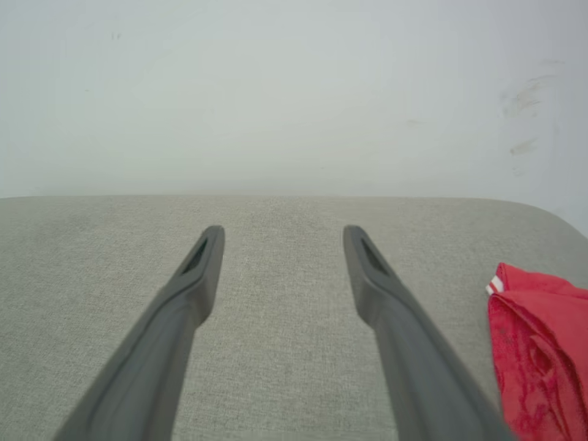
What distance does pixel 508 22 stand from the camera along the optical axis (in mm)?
466

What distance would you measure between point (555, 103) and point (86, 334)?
0.757m

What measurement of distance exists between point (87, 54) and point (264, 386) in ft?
2.278

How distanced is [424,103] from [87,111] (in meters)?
0.699

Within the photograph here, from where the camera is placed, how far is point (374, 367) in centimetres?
22.9

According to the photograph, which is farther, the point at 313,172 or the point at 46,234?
the point at 313,172

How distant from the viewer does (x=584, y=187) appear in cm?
58.8

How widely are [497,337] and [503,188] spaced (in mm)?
481

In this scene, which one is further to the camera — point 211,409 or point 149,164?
point 149,164

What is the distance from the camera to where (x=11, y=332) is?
26.1cm

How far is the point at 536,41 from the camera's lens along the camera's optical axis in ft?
1.555

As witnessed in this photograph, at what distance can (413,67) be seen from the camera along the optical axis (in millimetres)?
516

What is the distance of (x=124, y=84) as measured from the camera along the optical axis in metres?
0.589

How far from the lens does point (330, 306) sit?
27.5cm

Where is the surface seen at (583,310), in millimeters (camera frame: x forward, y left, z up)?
(223, -216, -68)

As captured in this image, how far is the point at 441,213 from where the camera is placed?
41.7 cm

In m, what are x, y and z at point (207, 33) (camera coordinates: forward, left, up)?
(0.523, 0.157, 0.339)

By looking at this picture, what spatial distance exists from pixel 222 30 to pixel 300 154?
266 mm

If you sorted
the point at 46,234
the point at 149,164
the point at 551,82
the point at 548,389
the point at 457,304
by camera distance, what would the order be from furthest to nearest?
1. the point at 149,164
2. the point at 551,82
3. the point at 46,234
4. the point at 457,304
5. the point at 548,389

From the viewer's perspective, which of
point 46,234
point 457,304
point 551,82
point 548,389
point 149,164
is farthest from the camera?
point 149,164

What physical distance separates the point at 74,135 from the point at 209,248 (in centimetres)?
78.0

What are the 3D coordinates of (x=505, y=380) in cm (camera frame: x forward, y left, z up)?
(21.1, -14.8, -11.2)
